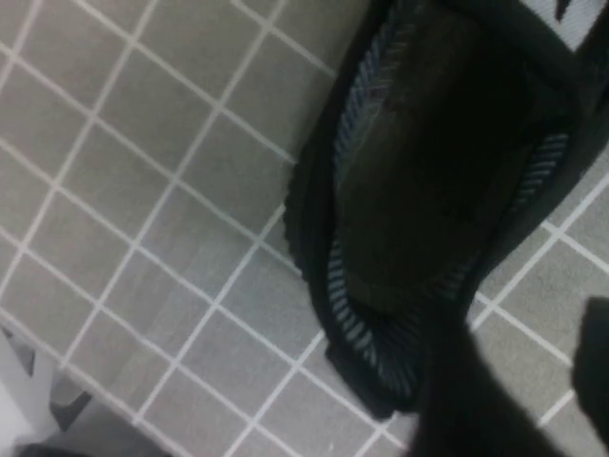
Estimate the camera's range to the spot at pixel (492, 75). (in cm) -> The spot at pixel (492, 75) is at a depth of 22 centimeters.
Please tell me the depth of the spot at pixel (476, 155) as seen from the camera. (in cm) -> Measured from the camera, the spot at pixel (476, 155) is 23 centimeters away.
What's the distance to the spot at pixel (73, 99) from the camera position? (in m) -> From where the picture was taken, the spot at pixel (73, 99) is about 0.27 meters away.
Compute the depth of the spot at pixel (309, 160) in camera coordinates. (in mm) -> The estimated depth of the spot at pixel (309, 160) from the camera is 244 millimeters.
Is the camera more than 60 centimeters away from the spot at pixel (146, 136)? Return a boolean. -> false
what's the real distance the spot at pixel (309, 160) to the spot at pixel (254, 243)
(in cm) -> The segment joining the spot at pixel (309, 160) and the spot at pixel (254, 243) has a length of 5 centimeters.
